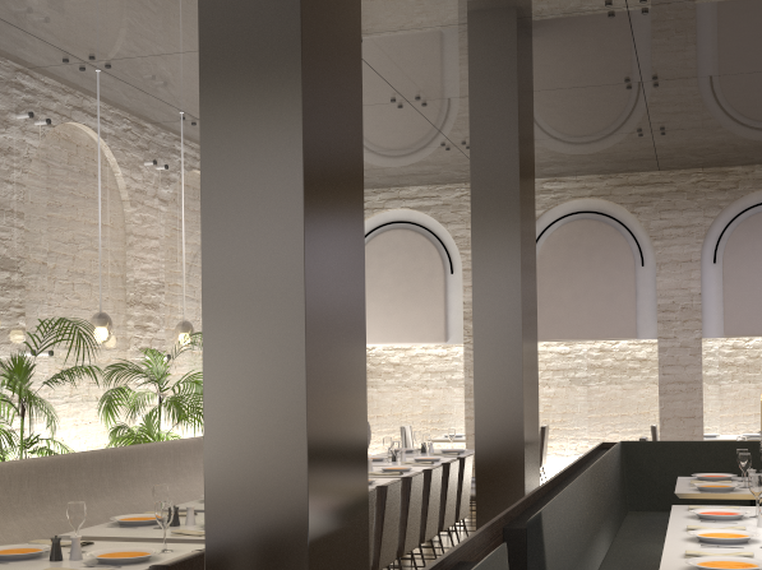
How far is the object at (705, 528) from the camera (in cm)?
556.3
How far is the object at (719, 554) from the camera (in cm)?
477.1
